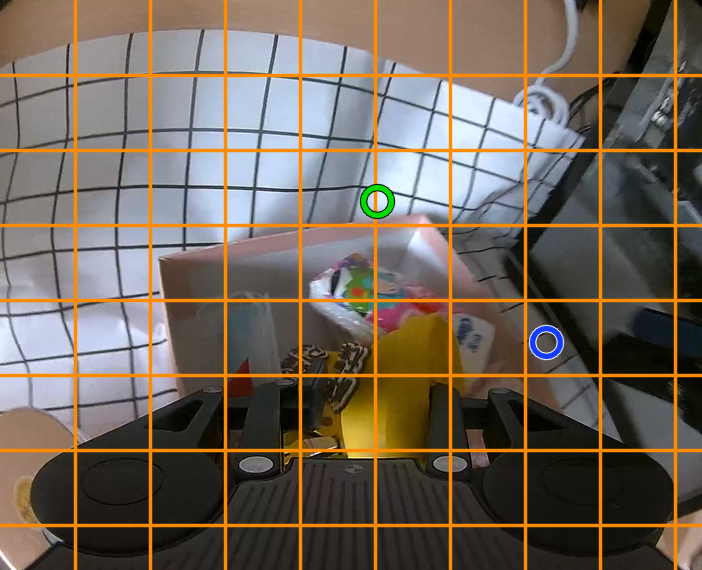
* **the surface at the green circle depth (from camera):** 269 mm
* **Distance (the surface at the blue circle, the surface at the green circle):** 218 mm
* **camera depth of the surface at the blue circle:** 287 mm
